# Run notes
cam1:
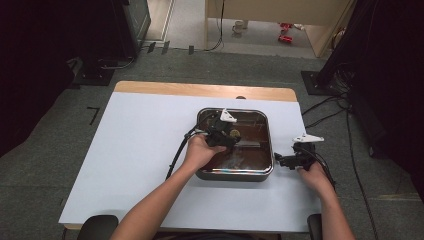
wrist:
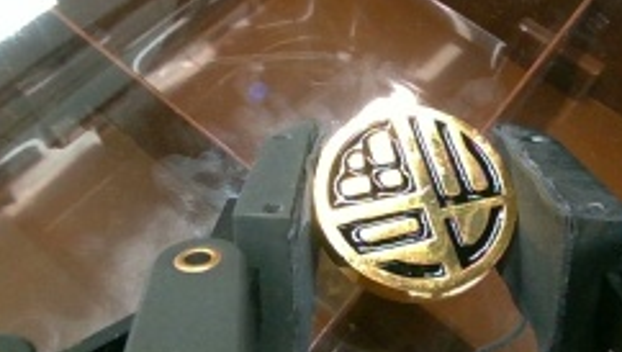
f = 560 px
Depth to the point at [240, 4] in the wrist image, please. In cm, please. 21.8
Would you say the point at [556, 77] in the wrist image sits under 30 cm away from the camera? Yes
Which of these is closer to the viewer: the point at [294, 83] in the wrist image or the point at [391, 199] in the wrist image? point at [391, 199] in the wrist image
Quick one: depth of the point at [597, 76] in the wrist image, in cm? 18.8
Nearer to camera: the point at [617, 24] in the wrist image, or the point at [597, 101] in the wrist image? point at [617, 24] in the wrist image
